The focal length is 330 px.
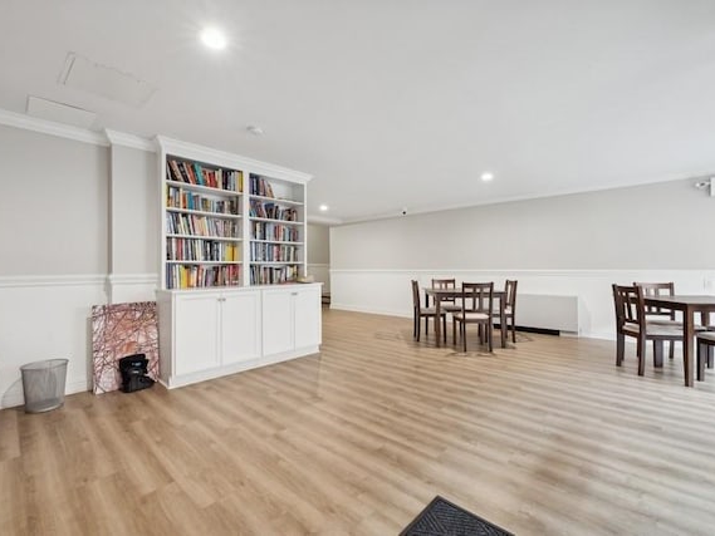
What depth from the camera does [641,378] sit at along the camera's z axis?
3.43 metres

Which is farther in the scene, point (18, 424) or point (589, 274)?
point (589, 274)

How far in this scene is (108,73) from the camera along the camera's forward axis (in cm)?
216

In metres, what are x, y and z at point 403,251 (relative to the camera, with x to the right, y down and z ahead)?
(1.08, -0.38, 7.84)

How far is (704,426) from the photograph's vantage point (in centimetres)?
241

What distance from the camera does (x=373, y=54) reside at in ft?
6.65

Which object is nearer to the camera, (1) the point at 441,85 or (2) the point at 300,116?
(1) the point at 441,85

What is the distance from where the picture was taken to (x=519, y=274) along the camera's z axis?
630 centimetres

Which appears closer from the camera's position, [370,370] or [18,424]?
[18,424]

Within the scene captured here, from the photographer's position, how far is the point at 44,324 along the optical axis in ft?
9.38

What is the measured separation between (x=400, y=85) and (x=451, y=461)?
2.49 metres

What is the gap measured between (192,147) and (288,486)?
326 centimetres

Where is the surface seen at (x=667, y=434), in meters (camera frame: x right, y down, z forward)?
(2.07, 1.12, 2.29)

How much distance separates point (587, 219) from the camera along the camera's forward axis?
18.2ft

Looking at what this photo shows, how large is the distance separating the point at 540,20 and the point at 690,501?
8.23 ft

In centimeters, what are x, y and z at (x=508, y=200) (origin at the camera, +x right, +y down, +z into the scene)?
(282, -128, 634)

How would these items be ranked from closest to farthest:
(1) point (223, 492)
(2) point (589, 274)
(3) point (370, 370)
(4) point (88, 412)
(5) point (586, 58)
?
(1) point (223, 492)
(5) point (586, 58)
(4) point (88, 412)
(3) point (370, 370)
(2) point (589, 274)

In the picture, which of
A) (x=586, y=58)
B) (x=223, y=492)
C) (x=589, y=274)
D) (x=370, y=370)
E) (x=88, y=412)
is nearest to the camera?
(x=223, y=492)

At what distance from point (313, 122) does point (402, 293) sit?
17.7ft

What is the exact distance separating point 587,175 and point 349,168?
3394 mm

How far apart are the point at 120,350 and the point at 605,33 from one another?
14.3 ft

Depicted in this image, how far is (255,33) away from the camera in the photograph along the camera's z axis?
1.81m

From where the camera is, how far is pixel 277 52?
1983 mm
